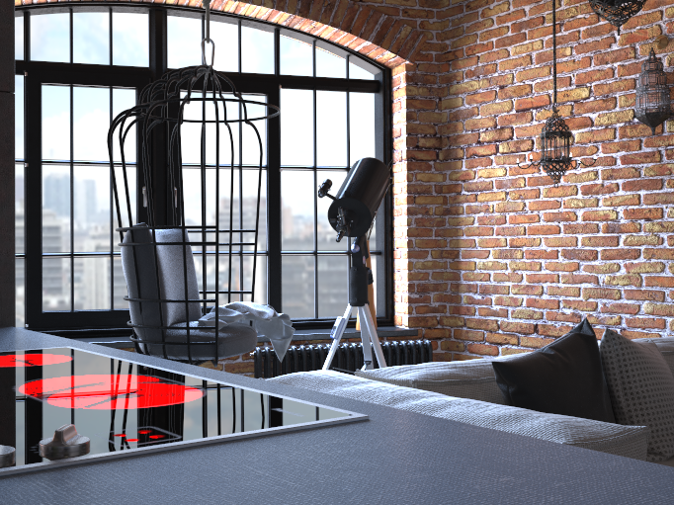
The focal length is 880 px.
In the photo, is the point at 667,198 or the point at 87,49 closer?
the point at 667,198

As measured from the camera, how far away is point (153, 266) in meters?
3.25

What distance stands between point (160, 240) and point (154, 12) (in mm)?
2099

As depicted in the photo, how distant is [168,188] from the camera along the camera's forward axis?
5034mm

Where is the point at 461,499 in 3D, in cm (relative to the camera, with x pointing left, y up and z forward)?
(-8, -16, 56)

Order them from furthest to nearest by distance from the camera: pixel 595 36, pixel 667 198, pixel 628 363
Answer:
pixel 595 36, pixel 667 198, pixel 628 363

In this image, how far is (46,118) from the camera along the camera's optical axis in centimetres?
4050

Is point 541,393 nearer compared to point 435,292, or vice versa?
point 541,393

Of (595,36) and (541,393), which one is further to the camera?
(595,36)

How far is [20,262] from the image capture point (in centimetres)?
4011

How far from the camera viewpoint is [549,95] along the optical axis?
4714 millimetres

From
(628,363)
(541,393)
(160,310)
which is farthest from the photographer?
(160,310)

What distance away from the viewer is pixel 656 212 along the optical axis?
4.22 meters

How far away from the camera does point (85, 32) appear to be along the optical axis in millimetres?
41029

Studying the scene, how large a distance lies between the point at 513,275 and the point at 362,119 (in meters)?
38.6

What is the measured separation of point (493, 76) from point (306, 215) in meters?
37.9

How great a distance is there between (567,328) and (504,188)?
0.87m

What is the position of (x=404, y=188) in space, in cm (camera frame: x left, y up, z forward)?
(-41, 39, 529)

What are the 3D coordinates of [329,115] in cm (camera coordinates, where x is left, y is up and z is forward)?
(37, 675, 4291)

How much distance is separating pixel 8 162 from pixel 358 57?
3792 mm

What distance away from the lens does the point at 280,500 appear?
557 millimetres

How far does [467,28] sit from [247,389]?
4.53 meters

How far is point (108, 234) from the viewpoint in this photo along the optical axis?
41360 millimetres
